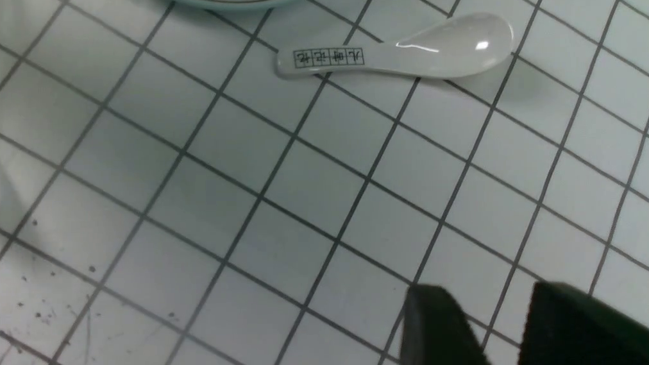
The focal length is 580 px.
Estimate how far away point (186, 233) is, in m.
0.302
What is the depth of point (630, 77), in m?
0.378
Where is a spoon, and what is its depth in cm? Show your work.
Position in the image: (456, 48)
Edges: (307, 74), (512, 36)
Size in pixels = √((512 − 307)² + (74 − 36)²) = 208 px
True size ≈ 11.8 cm
Distance from the camera = focal length × true size / size in pixels = 580 × 11.8 / 208 = 32.9 cm
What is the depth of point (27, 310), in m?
0.279
